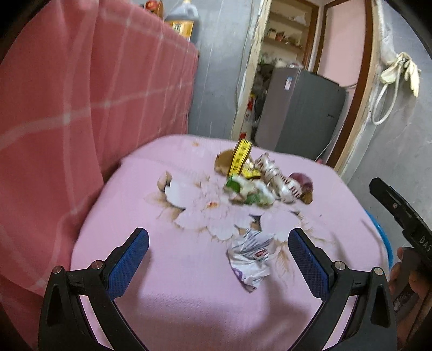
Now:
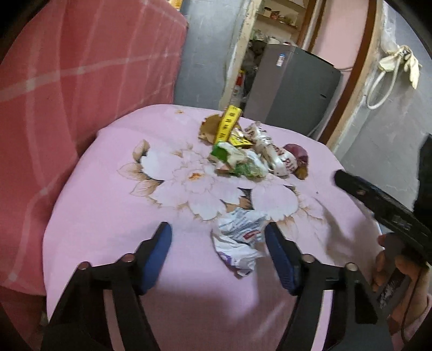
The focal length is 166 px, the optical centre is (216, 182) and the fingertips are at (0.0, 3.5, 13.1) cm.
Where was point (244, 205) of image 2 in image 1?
[254, 229]
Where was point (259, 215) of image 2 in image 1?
[267, 237]
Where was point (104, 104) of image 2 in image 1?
[126, 135]
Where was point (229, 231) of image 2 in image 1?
[241, 251]
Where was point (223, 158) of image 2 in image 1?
[236, 189]
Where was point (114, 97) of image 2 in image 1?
[135, 128]
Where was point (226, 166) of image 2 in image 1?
[239, 197]
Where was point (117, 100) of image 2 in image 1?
[137, 130]
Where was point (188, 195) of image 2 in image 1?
[207, 221]
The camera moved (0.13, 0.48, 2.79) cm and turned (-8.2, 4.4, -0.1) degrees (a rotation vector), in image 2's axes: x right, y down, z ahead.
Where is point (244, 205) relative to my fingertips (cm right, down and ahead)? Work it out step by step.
Same point in image 1: (254, 229)
Lens distortion: small
Corrected for the turn = (254, 229) rotated by (8.2, -4.4, 0.1) degrees = (240, 204)
Shift in x = 240 - 244 = -4 px, too small to triangulate
Depth by eye ~ 15.0 cm
Right of the camera = (x - centre x) * depth / focal length = (244 - 216) * 15.0 / 166 = 2.5 cm
Down from the camera = (y - centre y) * depth / focal length = (205 - 182) * 15.0 / 166 = 2.1 cm
Offset = (right, down, depth) - fingertips = (2.5, 2.1, 15.0) - (0.0, 3.5, 13.1) = (2.5, -1.4, 1.9) cm
Between the fingers? no
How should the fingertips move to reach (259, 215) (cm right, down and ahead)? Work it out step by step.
Same point in image 1: (267, 237)
Lens distortion: small
Corrected for the turn = (267, 237) rotated by (8.2, -4.4, 0.1) degrees = (252, 211)
Shift in x = 252 - 259 = -7 px, too small to triangulate
Depth by eye ~ 12.2 cm
Right of the camera ~ 3.3 cm
Down from the camera ~ 2.5 cm
Offset = (right, down, depth) - fingertips = (3.3, 2.5, 12.2) - (0.0, 3.5, 13.1) = (3.3, -1.0, -0.9) cm
Between the fingers? maybe
